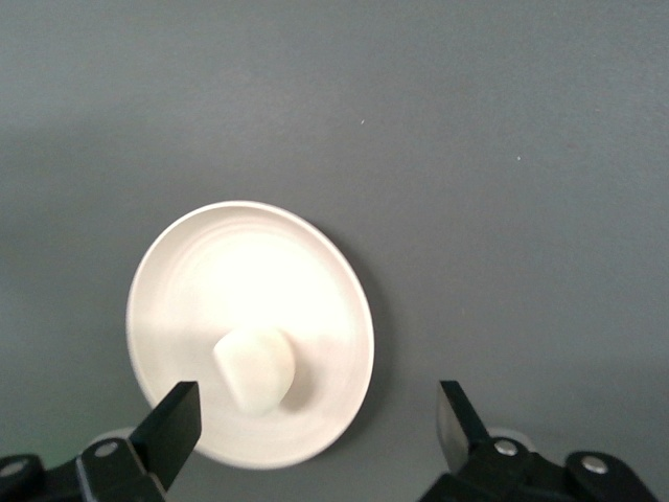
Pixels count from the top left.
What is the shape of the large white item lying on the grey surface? The large white item is round.
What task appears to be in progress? Picking or placing a pale object
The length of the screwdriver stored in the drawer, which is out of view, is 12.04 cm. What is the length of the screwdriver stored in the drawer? The screwdriver is 12.04 cm long.
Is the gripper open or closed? The gripper is open.
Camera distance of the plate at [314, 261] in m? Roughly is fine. Close to 0.30 m.
